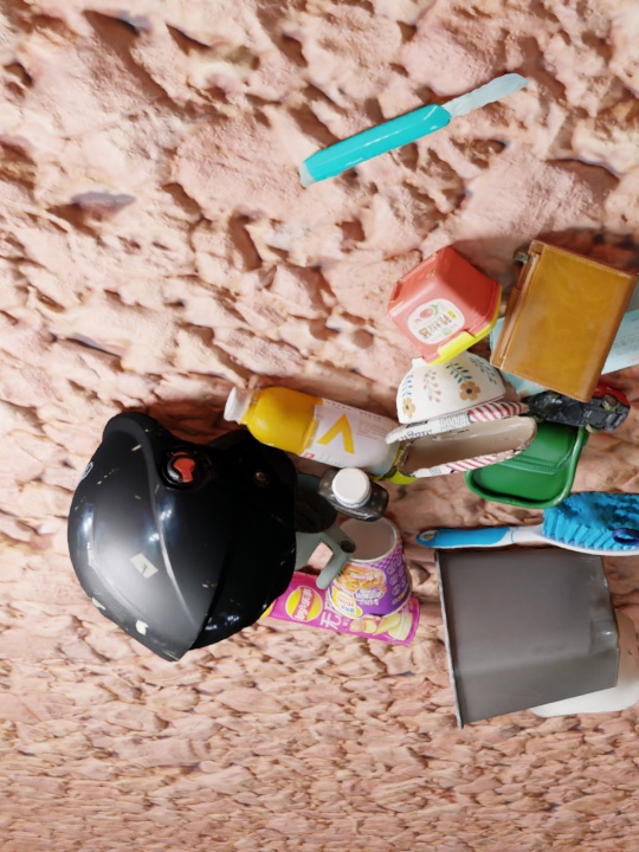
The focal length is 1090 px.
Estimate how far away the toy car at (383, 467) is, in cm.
126.2
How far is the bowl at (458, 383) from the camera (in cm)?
110.9
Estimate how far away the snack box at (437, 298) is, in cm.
103.1
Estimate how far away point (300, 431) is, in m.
1.143
